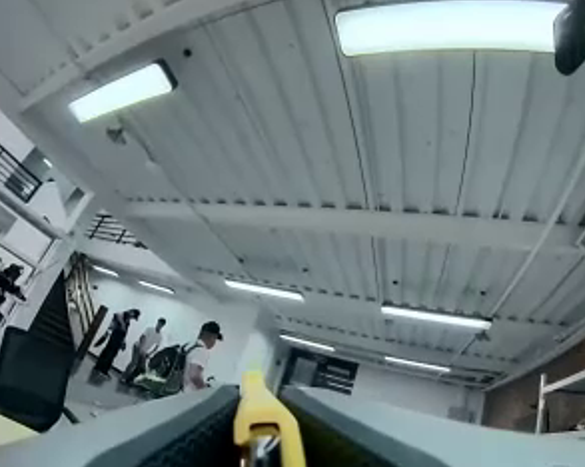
Tell me the distance from the viewpoint to point (22, 300). Tell me briefly.
About 2.39m.
point (390, 84) or point (38, 116) nearer to camera
Tell me briefly.
Going with point (390, 84).
How far back from the lens is point (220, 104)? Tell me briefly.
Estimated at 2.09m.
Find the depth of point (228, 74). Tell me briefly.
I'd estimate 1.84m.
